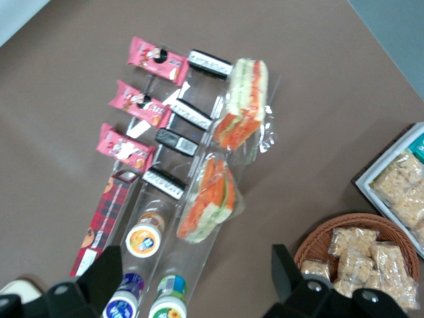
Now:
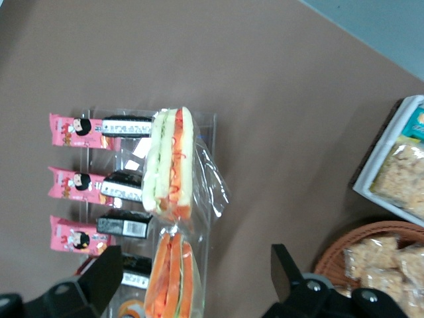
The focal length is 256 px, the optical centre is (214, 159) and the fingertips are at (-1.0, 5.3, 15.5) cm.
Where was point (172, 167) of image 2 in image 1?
[252, 94]
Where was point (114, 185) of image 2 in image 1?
[183, 105]
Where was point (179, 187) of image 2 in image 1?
[258, 107]
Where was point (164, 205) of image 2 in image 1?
[244, 116]
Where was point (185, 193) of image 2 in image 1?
[261, 112]
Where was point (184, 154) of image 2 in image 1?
[261, 89]
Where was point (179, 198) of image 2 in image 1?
[256, 114]
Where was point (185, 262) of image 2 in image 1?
[228, 177]
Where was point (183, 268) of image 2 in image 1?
[226, 181]
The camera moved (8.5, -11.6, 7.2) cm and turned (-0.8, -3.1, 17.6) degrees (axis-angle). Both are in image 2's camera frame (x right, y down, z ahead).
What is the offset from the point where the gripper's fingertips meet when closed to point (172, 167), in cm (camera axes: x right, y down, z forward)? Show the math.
In image 1: (252, 94)
Lens distortion: small
With the camera's turn undone = (252, 94) rotated by (0.8, 3.1, -17.6) degrees = (244, 79)
Parallax in y = 79 - 167 = -88 px
Pixels from centre = 79 - 159 = -80 px
Depth = (focal length * move down - pixels from centre * move ahead) / parallax = (256 * (-11.6) - (-80) * 7.2) / (-88) = (-2969.6 - (-576)) / (-88) = -2393.6 / (-88) = 27.2 cm
Right of the camera = (x - centre x) * depth / focal length = (172 - 214) * 27.2 / 256 = -4.5 cm
Down from the camera = (y - centre y) * depth / focal length = (167 - 159) * 27.2 / 256 = 0.8 cm
Offset = (right, down, depth) - fingertips = (-4.5, 0.8, 27.2) - (-1.0, 5.3, 15.5) = (-3.5, -4.5, 11.7) cm
Between the fingers? no
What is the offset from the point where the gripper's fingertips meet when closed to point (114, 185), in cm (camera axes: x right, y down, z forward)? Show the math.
In image 1: (183, 105)
Lens distortion: small
With the camera's turn undone = (183, 105) rotated by (0.8, 3.1, -17.6) degrees = (181, 111)
Parallax in y = 111 - 185 = -74 px
Pixels from centre = 111 - 159 = -48 px
Depth = (focal length * move down - pixels from centre * move ahead) / parallax = (256 * (-11.6) - (-48) * 7.2) / (-74) = (-2969.6 - (-345.6)) / (-74) = -2624 / (-74) = 35.5 cm
Right of the camera = (x - centre x) * depth / focal length = (114 - 214) * 35.5 / 256 = -13.9 cm
Down from the camera = (y - centre y) * depth / focal length = (185 - 159) * 35.5 / 256 = 3.6 cm
Offset = (right, down, depth) - fingertips = (-13.9, 3.6, 35.5) - (-1.0, 5.3, 15.5) = (-12.9, -1.7, 20.0) cm
Between the fingers? no
